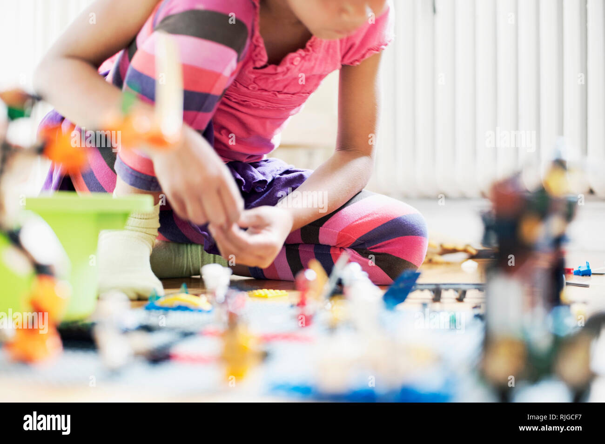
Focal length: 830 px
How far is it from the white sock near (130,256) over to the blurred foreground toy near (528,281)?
530mm.
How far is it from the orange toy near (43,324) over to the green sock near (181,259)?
592mm.
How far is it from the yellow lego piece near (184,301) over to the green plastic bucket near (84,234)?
147mm.
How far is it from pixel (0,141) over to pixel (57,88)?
216mm.
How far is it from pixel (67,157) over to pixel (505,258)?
341mm.
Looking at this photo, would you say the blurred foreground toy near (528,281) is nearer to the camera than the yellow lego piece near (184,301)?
Yes.
